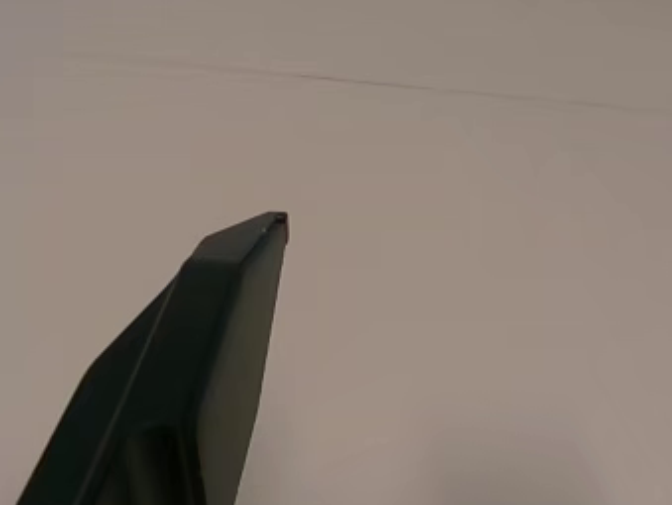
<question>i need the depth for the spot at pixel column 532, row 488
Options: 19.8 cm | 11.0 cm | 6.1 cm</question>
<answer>19.8 cm</answer>
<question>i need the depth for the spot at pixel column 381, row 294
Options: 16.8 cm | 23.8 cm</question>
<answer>23.8 cm</answer>
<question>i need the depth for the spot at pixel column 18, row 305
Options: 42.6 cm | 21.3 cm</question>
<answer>21.3 cm</answer>
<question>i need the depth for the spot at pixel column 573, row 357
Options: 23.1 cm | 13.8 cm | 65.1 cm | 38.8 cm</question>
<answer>23.1 cm</answer>
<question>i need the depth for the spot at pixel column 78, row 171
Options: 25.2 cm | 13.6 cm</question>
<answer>25.2 cm</answer>
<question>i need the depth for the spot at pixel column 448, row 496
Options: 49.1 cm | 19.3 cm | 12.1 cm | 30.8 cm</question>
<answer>19.3 cm</answer>
